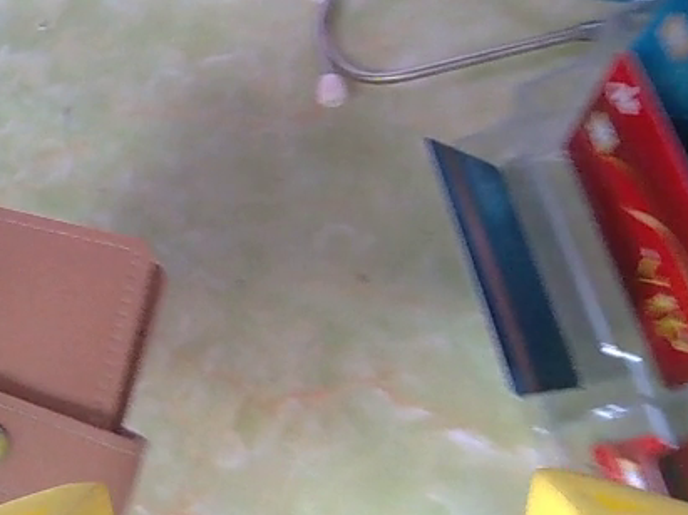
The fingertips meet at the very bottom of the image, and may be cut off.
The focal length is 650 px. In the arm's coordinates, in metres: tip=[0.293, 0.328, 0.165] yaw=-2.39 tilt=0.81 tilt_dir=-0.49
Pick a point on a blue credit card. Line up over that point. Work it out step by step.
Blue credit card: pixel (504, 268)
Where the gripper would land: (461, 480)
Offset right in the image ≈ 0.025 m
Offset up in the image ≈ 0.066 m
Image right, in the arm's axes = (cos(yaw), sin(yaw)) = (cos(-2.39), sin(-2.39)) = (-0.731, -0.683)
Image up, in the arm's axes = (-sin(yaw), cos(yaw)) = (0.683, -0.731)
Move = offset right × image right + offset up × image up = 0.025 × (-0.731, -0.683) + 0.066 × (0.683, -0.731) = (0.027, -0.065) m
Goal = tip + move = (0.293, 0.328) + (0.027, -0.065) = (0.320, 0.263) m
Distance to move = √(0.027² + (-0.065)²) = 0.070 m
Lined up already (within 0.02 m)? 0.070 ≥ 0.02, so no
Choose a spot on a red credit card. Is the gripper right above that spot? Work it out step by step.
Red credit card: pixel (682, 276)
Where the gripper would land: (461, 480)
Offset right in the image ≈ 0.070 m
Offset up in the image ≈ 0.051 m
Image right, in the arm's axes = (cos(yaw), sin(yaw)) = (cos(-2.39), sin(-2.39)) = (-0.731, -0.683)
Image up, in the arm's axes = (-sin(yaw), cos(yaw)) = (0.683, -0.731)
Move = offset right × image right + offset up × image up = 0.070 × (-0.731, -0.683) + 0.051 × (0.683, -0.731) = (-0.016, -0.085) m
Goal = tip + move = (0.293, 0.328) + (-0.016, -0.085) = (0.277, 0.243) m
Distance to move = √((-0.016)² + (-0.085)²) = 0.086 m
Lined up (within 0.02 m)? 0.086 ≥ 0.02, so no
